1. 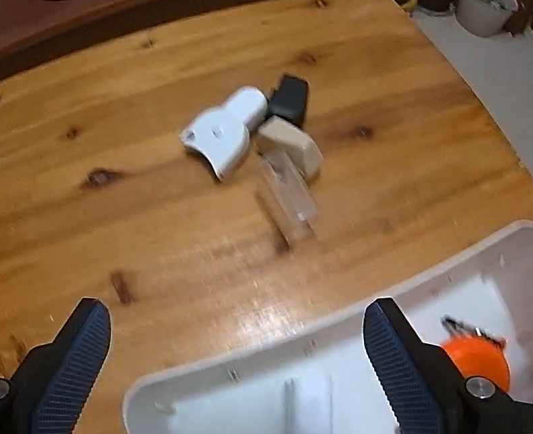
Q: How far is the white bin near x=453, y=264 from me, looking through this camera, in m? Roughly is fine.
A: 0.24 m.
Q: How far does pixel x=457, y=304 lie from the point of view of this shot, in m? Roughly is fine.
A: 0.31 m.
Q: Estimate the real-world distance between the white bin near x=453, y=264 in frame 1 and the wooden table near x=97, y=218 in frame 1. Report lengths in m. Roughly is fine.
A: 0.28 m.
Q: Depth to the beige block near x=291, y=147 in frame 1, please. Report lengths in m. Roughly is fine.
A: 0.33 m.
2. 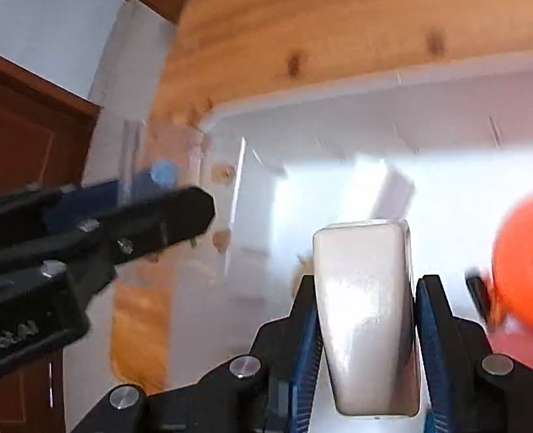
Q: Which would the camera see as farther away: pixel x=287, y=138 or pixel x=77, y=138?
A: Pixel x=77, y=138.
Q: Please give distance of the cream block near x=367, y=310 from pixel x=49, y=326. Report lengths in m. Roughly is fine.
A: 0.08 m.
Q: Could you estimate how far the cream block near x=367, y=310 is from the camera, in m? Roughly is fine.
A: 0.10 m.
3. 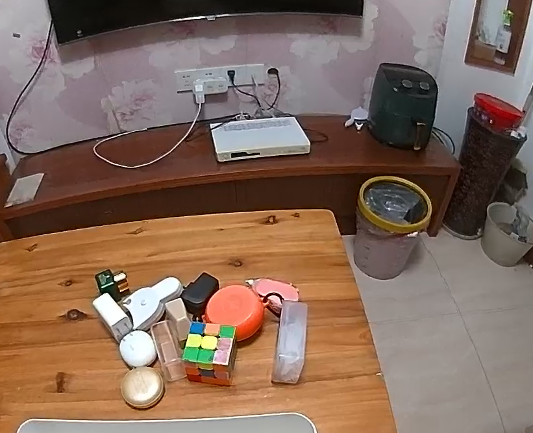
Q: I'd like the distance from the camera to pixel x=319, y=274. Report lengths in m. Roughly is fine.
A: 0.58 m.
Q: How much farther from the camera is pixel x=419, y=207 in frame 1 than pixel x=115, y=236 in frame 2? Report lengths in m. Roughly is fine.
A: 0.23 m.
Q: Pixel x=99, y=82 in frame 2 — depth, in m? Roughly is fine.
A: 2.22 m.
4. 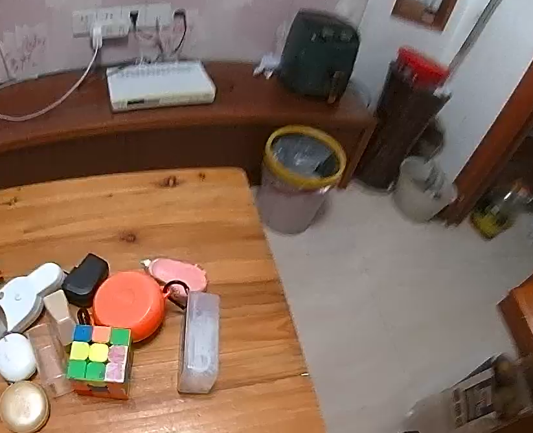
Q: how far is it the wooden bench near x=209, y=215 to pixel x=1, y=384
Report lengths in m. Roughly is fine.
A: 0.32 m.
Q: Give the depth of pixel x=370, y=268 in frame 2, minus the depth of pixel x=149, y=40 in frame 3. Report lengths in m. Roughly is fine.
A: -1.21 m.
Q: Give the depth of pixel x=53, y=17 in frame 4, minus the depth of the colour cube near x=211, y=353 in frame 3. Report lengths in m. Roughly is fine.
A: 0.66 m.
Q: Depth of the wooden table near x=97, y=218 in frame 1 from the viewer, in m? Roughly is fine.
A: 0.34 m.
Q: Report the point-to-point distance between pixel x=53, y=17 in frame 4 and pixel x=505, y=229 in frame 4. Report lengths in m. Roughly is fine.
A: 2.04 m.
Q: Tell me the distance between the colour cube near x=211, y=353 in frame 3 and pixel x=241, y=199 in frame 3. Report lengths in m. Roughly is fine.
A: 0.97 m.
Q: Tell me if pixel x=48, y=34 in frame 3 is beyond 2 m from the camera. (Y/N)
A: N.
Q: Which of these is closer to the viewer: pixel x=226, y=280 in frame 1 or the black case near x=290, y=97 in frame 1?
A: Pixel x=226, y=280 in frame 1.
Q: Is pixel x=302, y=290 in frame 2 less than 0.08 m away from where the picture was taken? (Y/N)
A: N.
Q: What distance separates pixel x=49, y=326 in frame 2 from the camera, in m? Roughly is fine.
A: 0.09 m.
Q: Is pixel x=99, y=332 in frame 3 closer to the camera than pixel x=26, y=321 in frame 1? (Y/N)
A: N.
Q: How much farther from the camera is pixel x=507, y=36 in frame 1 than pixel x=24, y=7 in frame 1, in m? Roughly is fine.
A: 0.49 m.
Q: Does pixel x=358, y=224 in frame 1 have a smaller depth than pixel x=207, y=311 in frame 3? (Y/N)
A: Y.
